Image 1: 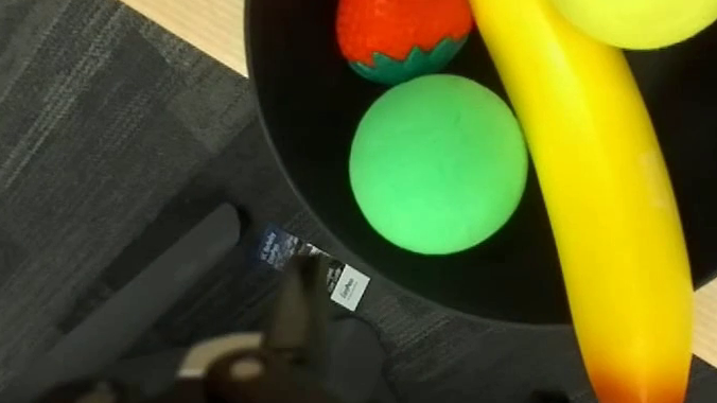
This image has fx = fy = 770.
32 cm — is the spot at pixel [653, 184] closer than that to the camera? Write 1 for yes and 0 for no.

1

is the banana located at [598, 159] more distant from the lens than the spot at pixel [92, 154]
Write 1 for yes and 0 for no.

0

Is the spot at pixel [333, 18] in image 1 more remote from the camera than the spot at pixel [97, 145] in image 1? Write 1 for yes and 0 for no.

0

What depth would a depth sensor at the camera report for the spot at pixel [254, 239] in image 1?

138 cm.

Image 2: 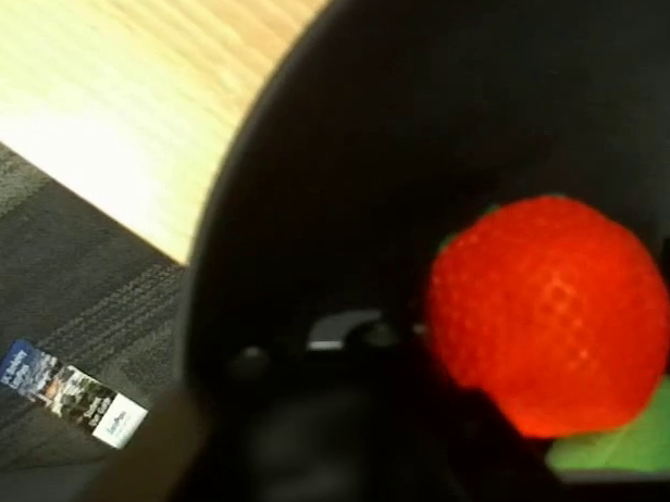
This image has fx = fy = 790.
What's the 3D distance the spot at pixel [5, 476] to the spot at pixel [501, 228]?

118 cm.

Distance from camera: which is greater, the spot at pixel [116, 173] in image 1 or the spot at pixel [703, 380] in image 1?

The spot at pixel [116, 173] in image 1.

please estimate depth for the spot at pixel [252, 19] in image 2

17 cm.

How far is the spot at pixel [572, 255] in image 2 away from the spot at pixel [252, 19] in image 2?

8 cm.

